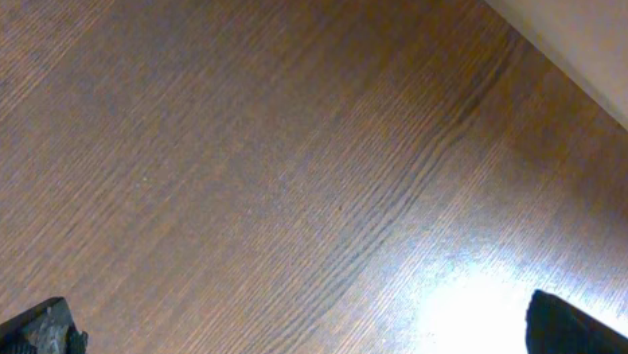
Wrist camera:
Which sits in front relative to the camera, the spot at pixel (8,271) or the spot at pixel (533,230)?
A. the spot at pixel (8,271) B. the spot at pixel (533,230)
A. the spot at pixel (8,271)

What's the depth to the spot at pixel (268,2)?
A. 61 cm B. 109 cm C. 19 cm D. 34 cm
D. 34 cm

please estimate depth for the spot at pixel (222,67)
A. 17 cm B. 9 cm C. 33 cm
C. 33 cm

Quick one: depth of the spot at pixel (582,195)?
A. 38 cm B. 18 cm
A. 38 cm

From this vantage point, how far off is the spot at pixel (222,238)?
A. 32 cm B. 68 cm
A. 32 cm

